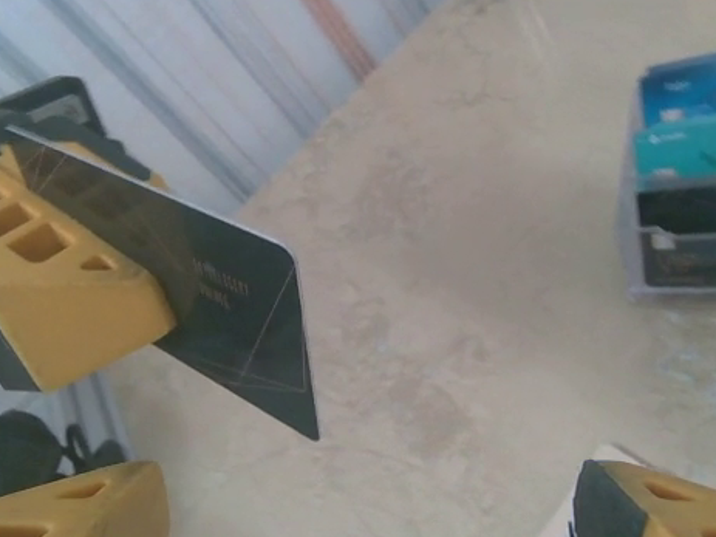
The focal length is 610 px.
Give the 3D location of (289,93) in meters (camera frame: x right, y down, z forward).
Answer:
(-0.085, -0.219, 0.765)

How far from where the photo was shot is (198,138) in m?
0.729

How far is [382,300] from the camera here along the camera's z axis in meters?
0.476

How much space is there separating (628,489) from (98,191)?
113mm

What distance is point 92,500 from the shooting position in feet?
0.253

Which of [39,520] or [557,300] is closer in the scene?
[39,520]

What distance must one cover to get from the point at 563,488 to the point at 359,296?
0.760 ft

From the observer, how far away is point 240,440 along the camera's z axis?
47.2 cm

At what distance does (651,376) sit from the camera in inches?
12.57

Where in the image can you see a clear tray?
[631,234]

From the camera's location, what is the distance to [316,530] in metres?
0.382

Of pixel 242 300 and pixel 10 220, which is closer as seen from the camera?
pixel 242 300

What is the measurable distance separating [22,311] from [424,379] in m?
0.305

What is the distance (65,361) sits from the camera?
13.9cm

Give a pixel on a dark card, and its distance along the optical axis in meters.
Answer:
(228, 321), 0.125 meters

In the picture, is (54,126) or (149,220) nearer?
(149,220)

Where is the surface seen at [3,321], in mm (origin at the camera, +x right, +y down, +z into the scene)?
(-76, 11, 132)

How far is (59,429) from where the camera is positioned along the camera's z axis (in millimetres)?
638

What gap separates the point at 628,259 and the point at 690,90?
0.332 feet
